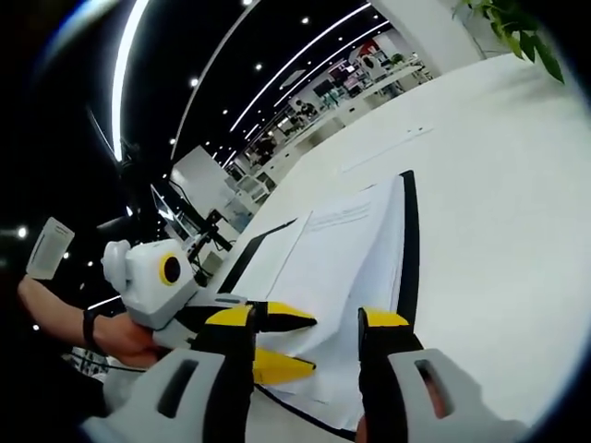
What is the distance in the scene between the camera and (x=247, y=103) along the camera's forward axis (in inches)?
179.92

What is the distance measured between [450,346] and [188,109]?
4008mm

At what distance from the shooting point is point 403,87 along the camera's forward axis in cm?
318.0

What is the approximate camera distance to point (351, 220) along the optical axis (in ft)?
0.870

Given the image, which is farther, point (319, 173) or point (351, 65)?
point (351, 65)

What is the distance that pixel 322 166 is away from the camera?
63.1 cm

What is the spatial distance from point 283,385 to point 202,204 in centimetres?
466.8

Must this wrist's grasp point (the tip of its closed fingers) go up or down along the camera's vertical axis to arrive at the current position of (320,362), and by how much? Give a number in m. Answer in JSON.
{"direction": "down", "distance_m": 0.051}

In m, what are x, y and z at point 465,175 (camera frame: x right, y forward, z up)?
(0.191, 0.164, 0.059)

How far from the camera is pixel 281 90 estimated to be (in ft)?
16.149

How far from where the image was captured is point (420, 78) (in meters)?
2.884

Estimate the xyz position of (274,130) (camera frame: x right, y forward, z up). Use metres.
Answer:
(-0.824, 5.249, 2.825)

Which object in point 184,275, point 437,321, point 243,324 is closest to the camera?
point 243,324

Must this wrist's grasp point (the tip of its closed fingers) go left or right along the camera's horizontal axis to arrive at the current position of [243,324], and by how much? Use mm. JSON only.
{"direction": "left", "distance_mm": 32}

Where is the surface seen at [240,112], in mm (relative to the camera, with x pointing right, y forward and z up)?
(-1782, 4727, 3278)

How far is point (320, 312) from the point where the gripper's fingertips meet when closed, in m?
0.061

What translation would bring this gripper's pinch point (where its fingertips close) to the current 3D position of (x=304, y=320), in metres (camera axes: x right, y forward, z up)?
(-0.002, 0.048, -0.030)

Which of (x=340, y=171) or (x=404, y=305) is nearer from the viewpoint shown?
(x=404, y=305)

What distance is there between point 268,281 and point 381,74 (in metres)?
4.545

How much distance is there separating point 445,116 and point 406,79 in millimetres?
4629

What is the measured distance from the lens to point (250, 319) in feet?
0.283

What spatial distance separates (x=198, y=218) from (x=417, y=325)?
0.790m

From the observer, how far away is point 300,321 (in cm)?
17.4

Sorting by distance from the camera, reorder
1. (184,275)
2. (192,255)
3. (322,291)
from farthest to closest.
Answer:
1. (192,255)
2. (322,291)
3. (184,275)

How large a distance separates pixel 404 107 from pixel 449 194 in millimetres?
521

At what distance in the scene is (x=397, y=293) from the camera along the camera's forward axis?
143 mm

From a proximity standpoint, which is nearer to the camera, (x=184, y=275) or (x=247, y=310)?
(x=247, y=310)
